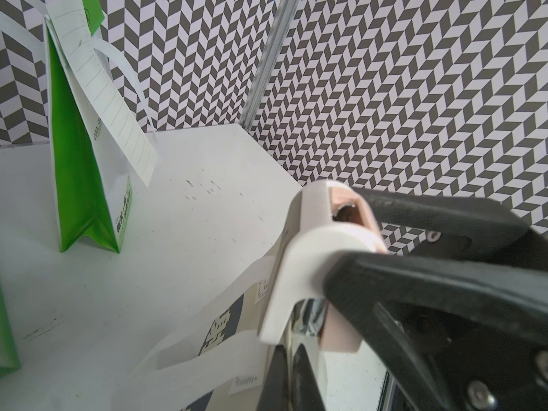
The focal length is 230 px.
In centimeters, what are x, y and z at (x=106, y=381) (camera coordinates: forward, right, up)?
(25.1, -19.0, -18.7)

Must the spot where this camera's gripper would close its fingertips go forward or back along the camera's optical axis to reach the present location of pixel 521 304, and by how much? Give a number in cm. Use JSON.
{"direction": "back", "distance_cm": 3.9}

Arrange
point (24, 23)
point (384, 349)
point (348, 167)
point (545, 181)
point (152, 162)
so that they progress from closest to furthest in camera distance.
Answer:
point (384, 349)
point (152, 162)
point (24, 23)
point (545, 181)
point (348, 167)

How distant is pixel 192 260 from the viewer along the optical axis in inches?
15.36

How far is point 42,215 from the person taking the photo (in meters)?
0.335

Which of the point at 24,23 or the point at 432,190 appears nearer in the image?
the point at 24,23

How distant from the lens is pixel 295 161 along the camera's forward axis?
0.748 m

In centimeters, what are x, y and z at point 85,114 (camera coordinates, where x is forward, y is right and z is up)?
(21.2, -16.7, 7.5)

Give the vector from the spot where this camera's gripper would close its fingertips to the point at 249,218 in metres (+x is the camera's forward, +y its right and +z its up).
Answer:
(0.425, -0.055, 0.026)

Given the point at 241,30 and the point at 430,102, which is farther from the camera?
the point at 241,30

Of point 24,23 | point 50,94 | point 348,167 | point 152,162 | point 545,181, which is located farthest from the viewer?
point 348,167

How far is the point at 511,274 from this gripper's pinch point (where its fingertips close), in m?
0.080

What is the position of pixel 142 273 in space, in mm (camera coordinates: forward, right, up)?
(342, -197, -98)

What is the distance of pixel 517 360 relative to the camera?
60 millimetres

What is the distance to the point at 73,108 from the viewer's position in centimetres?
22.2

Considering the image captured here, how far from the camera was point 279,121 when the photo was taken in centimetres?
73.5

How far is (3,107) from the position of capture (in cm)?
36.0

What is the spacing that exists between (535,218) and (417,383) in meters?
0.632

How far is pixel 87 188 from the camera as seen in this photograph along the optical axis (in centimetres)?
28.3

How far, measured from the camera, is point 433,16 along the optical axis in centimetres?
46.6

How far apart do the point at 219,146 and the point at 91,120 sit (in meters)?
0.435

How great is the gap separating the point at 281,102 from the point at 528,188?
1.992 feet

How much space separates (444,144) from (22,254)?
0.758 m

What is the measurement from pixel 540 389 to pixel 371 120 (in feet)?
2.000

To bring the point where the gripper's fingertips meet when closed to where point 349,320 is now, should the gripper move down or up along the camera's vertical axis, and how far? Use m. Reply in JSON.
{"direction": "up", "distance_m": 0.025}

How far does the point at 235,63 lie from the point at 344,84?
28.3 centimetres

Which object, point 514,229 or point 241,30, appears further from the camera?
point 241,30
